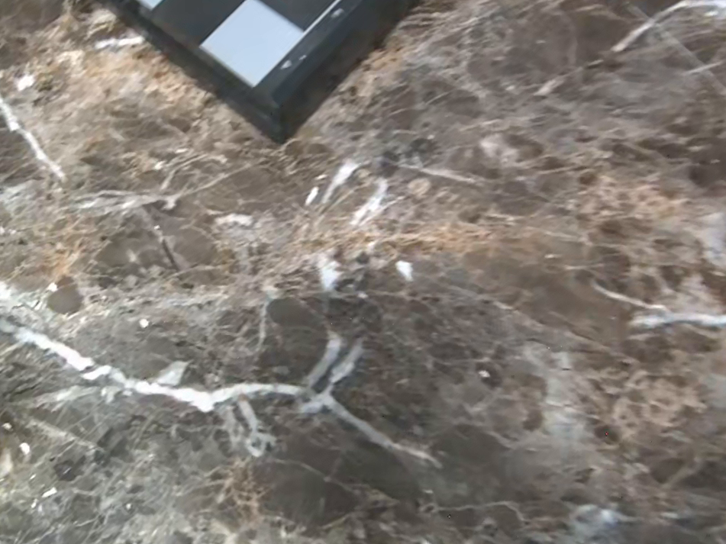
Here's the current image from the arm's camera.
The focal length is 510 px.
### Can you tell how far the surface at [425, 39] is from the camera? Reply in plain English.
The surface at [425, 39] sits 0.264 meters from the camera.

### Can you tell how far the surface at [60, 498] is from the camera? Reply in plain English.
The surface at [60, 498] sits 0.176 meters from the camera.

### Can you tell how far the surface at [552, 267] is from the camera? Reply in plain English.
The surface at [552, 267] sits 0.229 meters from the camera.

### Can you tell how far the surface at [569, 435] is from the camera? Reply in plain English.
The surface at [569, 435] sits 0.208 meters from the camera.

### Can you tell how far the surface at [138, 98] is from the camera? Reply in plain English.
The surface at [138, 98] sits 0.240 meters from the camera.

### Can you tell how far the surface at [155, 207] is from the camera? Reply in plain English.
The surface at [155, 207] sits 0.221 meters from the camera.

